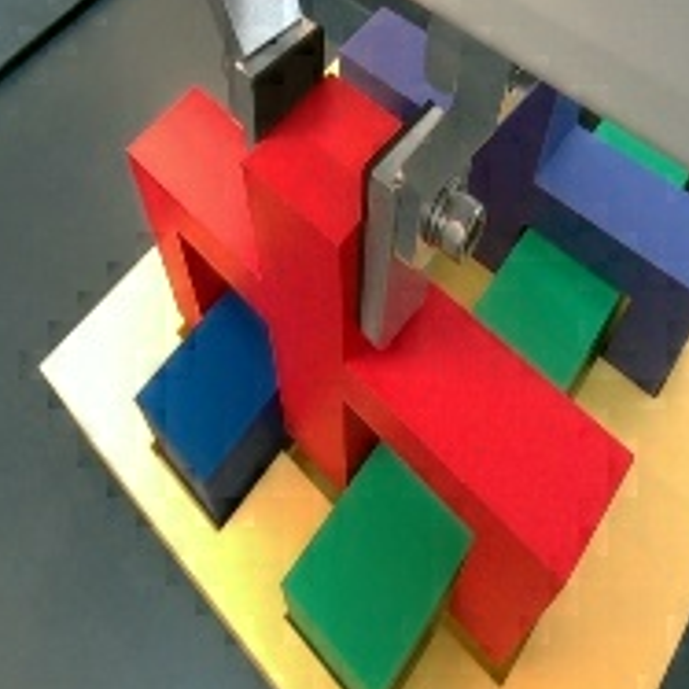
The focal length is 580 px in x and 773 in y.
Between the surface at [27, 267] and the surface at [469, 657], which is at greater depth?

The surface at [27, 267], by depth.

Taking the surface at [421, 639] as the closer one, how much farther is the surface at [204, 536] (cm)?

Something like 3.6 centimeters.

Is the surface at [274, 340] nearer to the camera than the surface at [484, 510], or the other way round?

It looks like the surface at [484, 510] is nearer.

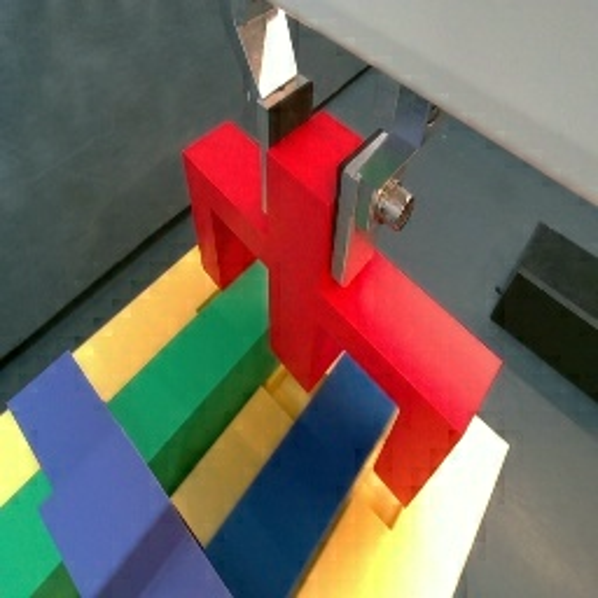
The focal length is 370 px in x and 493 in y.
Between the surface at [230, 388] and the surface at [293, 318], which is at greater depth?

The surface at [230, 388], by depth.

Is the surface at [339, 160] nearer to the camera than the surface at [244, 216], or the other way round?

It looks like the surface at [339, 160] is nearer.

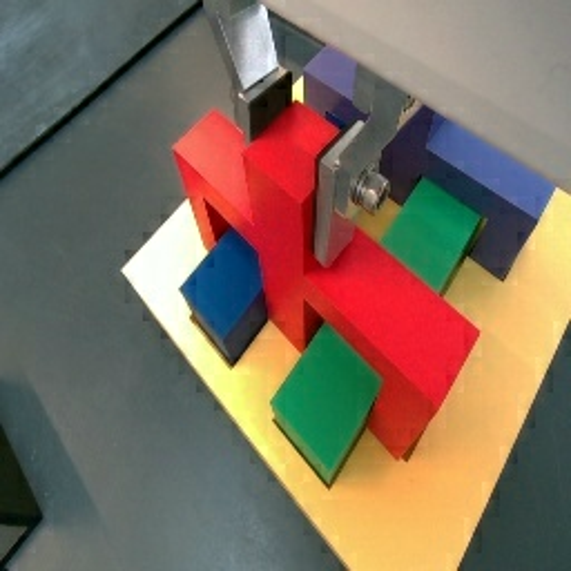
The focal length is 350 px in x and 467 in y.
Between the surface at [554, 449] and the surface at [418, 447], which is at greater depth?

The surface at [554, 449], by depth.

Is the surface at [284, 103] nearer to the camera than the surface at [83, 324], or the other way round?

It looks like the surface at [284, 103] is nearer.

